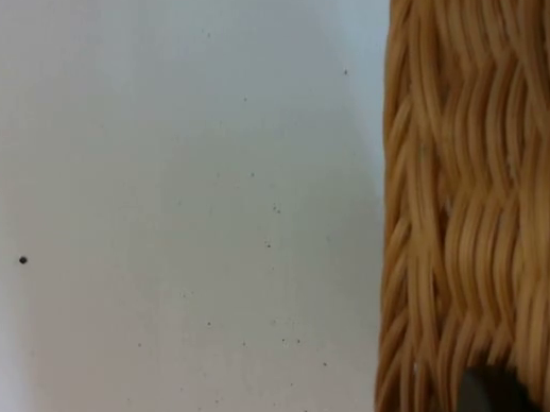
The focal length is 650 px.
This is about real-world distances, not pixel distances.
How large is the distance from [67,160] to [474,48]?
154 millimetres

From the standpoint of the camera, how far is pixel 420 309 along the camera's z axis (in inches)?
4.71

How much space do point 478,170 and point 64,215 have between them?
0.156 meters

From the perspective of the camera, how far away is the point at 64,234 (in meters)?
0.223

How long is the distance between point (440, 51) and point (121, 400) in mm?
163

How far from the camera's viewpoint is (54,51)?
0.755 ft

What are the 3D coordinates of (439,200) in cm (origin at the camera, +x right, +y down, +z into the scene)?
(3.0, -0.1, 11.8)

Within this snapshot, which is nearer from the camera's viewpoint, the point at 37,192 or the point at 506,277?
the point at 506,277

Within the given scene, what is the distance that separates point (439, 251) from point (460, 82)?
3.0 cm

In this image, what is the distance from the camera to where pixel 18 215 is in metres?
0.218

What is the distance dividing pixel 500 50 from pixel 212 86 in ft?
0.512

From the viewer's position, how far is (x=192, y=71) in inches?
9.82

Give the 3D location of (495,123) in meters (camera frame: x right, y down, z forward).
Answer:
(0.036, -0.014, 0.107)

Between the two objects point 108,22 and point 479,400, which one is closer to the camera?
point 479,400

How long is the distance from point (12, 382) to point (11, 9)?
124mm

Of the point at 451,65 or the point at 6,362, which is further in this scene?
the point at 6,362

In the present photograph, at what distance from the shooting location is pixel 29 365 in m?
0.213

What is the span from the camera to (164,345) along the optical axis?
23.2 centimetres

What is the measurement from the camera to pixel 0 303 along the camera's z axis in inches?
8.35

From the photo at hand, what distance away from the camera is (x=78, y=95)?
9.11 inches

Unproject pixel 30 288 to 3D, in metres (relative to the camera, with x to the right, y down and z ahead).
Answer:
(-0.080, 0.027, 0.216)
